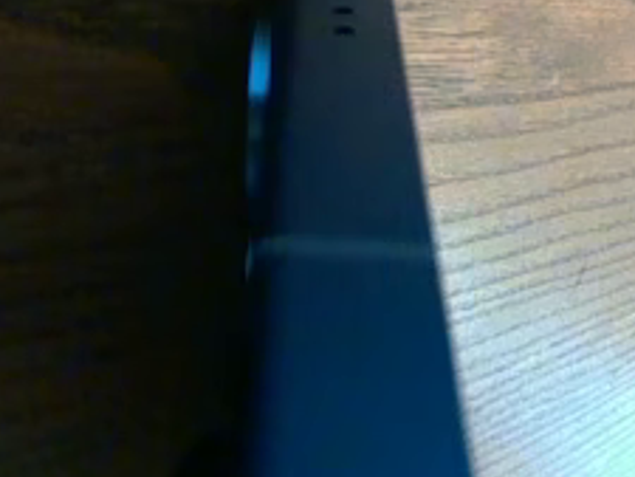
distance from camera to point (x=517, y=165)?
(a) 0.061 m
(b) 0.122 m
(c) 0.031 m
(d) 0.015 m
(b) 0.122 m

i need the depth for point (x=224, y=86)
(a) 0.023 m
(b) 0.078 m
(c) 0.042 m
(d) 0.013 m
(b) 0.078 m

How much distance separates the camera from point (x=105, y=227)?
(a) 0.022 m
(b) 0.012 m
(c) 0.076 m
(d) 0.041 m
(c) 0.076 m

